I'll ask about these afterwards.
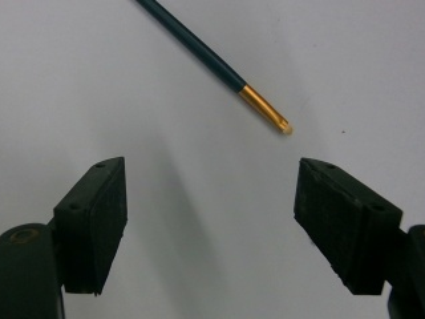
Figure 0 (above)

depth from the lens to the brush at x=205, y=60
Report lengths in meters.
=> 0.156 meters
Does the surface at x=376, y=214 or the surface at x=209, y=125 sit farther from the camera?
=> the surface at x=209, y=125
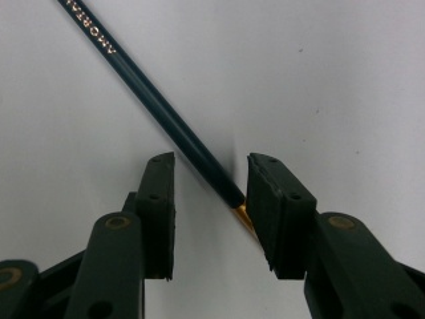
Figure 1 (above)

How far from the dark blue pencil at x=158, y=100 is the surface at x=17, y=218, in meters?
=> 0.066 meters
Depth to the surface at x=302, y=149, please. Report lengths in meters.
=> 0.118 meters
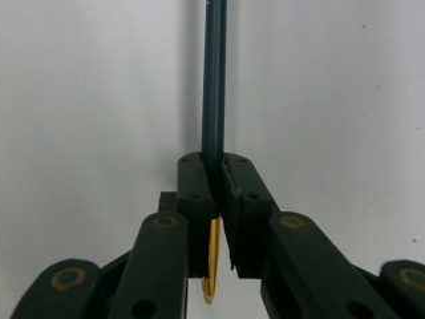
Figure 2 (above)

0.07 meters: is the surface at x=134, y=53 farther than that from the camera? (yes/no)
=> yes
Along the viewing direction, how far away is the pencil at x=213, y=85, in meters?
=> 0.092 meters
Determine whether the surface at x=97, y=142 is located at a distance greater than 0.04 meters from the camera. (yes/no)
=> yes
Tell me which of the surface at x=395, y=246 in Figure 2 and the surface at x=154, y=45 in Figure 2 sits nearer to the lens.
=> the surface at x=154, y=45 in Figure 2
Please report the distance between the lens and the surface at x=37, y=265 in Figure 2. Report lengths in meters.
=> 0.116 meters
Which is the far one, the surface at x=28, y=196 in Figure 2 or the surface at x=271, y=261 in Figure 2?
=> the surface at x=28, y=196 in Figure 2
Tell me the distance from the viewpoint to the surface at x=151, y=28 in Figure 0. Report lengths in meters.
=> 0.147 meters
